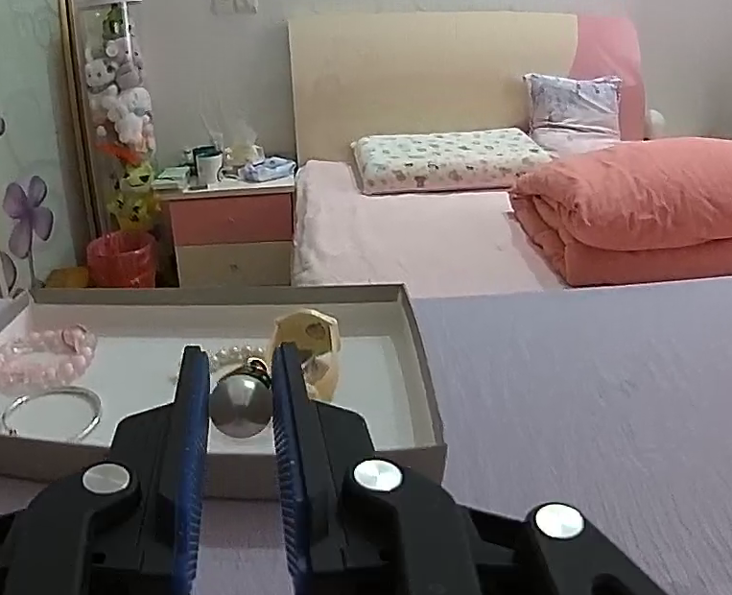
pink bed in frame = yep
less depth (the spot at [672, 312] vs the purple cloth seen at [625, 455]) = the purple cloth seen at [625, 455]
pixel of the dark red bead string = not in this picture
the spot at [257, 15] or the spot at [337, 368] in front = the spot at [337, 368]
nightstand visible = yep
